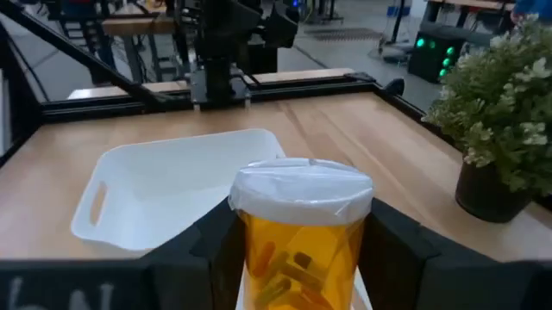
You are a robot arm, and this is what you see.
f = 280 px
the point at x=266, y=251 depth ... 0.082 meters
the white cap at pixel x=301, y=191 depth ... 0.081 meters
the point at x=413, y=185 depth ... 0.388 meters
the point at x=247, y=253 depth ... 0.087 meters
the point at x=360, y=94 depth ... 0.667 meters
